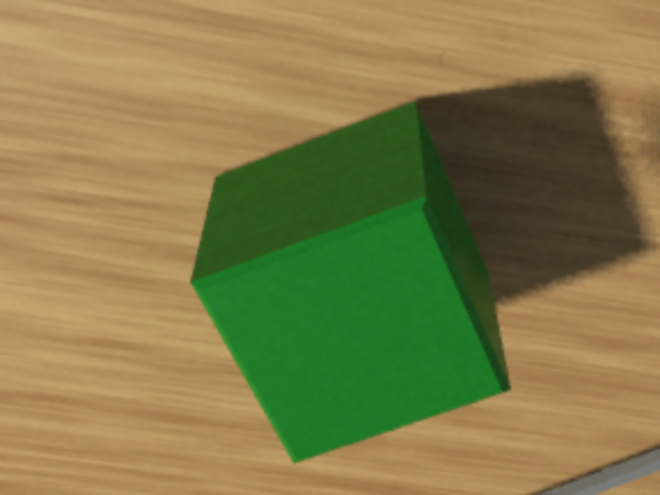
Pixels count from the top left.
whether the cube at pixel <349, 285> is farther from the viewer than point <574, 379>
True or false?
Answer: false
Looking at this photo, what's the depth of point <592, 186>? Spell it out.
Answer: twenty-three centimetres
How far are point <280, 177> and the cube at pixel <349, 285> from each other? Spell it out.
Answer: three centimetres
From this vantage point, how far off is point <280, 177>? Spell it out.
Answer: twenty-two centimetres
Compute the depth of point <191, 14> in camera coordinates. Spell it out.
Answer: twenty-two centimetres
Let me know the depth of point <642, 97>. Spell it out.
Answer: twenty-two centimetres
